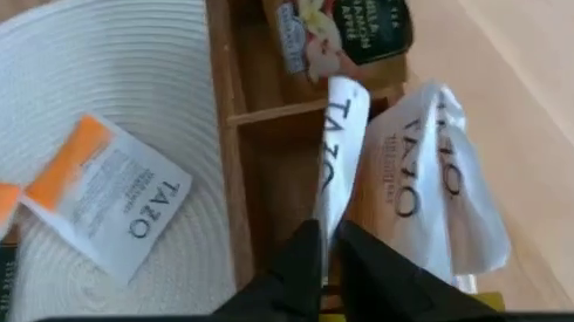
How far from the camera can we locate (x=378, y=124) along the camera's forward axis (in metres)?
0.137

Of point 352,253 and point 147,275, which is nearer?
point 352,253

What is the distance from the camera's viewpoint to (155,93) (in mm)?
225

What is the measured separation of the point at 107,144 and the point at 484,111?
8.25 inches

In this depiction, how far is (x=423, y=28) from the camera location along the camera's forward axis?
21.9cm

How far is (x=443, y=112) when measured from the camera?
11.8 cm

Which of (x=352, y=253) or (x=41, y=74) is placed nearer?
(x=352, y=253)

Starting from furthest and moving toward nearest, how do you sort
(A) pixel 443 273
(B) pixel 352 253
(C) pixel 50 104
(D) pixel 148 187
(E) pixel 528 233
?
(C) pixel 50 104
(D) pixel 148 187
(E) pixel 528 233
(A) pixel 443 273
(B) pixel 352 253

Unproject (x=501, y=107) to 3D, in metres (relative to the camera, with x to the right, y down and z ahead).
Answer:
(0.115, -0.029, 0.200)

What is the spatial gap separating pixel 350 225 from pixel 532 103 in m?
0.160

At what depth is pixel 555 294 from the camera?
0.170 meters

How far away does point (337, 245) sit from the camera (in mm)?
95

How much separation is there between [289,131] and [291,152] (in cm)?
2.1

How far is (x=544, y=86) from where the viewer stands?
0.200 m

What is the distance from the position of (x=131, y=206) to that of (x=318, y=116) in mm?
115

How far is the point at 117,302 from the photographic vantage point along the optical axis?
0.190 m

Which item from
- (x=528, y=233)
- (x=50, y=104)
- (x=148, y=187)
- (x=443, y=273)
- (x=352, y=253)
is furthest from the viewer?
(x=50, y=104)

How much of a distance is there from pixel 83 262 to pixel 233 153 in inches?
4.47

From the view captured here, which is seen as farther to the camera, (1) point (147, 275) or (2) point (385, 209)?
(1) point (147, 275)

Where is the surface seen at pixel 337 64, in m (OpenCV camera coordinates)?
(0.021, -0.039, 0.156)

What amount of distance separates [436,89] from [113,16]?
0.214 m

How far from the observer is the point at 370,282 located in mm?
70

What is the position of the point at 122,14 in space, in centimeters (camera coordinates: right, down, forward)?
(-10.5, -9.4, 24.5)
